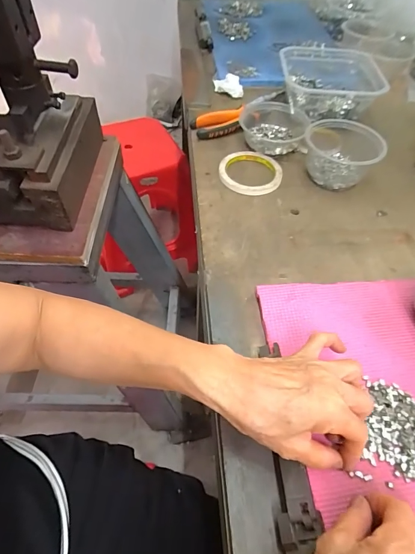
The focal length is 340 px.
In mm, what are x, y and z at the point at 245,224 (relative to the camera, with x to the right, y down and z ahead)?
(52, -71, 463)

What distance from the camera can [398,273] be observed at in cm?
42.8

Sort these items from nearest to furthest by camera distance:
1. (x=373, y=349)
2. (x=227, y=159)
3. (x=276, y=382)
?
(x=276, y=382) < (x=373, y=349) < (x=227, y=159)

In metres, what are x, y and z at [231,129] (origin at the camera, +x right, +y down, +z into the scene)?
(0.040, -0.251, 0.573)

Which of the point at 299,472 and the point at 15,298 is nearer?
the point at 299,472

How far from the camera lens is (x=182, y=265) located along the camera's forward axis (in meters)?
1.220

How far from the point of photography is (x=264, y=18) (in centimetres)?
87.8

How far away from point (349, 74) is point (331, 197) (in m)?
0.326

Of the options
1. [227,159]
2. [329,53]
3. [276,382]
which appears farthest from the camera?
[329,53]

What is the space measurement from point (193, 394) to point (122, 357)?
0.069 meters

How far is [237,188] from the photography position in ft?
1.663

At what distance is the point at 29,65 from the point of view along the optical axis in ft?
1.379

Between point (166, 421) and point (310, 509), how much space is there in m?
0.694

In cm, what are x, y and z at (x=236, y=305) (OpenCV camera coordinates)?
(3.4, 3.3, 39.2)

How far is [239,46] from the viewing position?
0.796m

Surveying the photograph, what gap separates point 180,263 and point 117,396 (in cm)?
52.5

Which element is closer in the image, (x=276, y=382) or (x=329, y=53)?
(x=276, y=382)

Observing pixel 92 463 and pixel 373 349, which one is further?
pixel 92 463

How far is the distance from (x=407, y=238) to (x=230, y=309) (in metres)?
0.280

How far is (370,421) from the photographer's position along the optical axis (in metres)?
0.303

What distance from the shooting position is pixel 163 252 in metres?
0.887

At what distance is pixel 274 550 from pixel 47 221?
45.6cm

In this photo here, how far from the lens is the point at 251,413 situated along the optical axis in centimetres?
24.6
